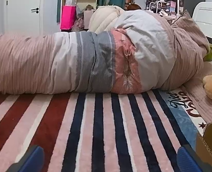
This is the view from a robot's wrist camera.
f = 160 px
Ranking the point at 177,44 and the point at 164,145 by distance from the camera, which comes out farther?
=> The point at 177,44
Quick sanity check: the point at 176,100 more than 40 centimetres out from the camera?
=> Yes
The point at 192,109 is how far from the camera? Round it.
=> About 59 centimetres
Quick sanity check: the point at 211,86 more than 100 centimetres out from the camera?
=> No
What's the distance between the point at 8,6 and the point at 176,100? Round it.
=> About 351 centimetres
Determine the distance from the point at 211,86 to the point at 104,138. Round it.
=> About 46 centimetres
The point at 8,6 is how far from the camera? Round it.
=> About 256 centimetres
